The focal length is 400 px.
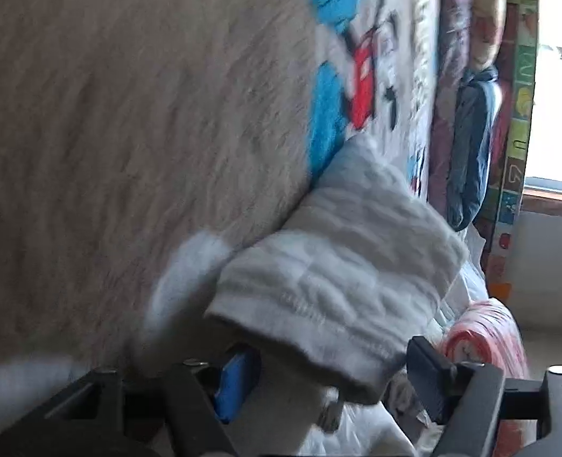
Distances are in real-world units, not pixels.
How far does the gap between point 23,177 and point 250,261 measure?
101 millimetres

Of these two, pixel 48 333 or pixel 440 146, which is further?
pixel 440 146

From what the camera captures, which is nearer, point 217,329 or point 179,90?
point 179,90

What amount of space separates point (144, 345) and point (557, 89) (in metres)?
1.937

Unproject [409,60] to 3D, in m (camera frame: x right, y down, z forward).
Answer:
(0.203, -0.281, 0.598)

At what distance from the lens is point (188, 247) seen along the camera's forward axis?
0.481 ft

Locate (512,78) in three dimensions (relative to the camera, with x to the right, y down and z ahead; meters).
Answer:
(0.932, -0.642, 1.383)

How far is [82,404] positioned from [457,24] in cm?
130.0

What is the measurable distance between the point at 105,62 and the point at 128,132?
0.076 ft

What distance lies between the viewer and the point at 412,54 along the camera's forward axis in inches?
24.54

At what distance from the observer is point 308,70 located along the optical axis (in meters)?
0.223

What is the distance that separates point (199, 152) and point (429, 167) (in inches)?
47.94

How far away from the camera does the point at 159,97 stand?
0.121m

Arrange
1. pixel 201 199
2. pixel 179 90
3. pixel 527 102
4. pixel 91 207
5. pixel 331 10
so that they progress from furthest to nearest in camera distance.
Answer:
pixel 527 102
pixel 331 10
pixel 201 199
pixel 179 90
pixel 91 207

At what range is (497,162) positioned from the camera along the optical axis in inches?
61.29

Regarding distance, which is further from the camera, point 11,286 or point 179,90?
point 179,90

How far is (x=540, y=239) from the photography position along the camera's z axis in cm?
165.3

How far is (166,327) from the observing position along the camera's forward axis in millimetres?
139

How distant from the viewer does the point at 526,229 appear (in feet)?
5.480

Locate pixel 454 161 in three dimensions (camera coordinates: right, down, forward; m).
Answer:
(0.571, -0.229, 1.240)

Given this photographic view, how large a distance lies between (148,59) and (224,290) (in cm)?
9.0

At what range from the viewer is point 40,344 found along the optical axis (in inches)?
3.53

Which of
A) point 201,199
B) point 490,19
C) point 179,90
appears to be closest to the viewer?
point 179,90
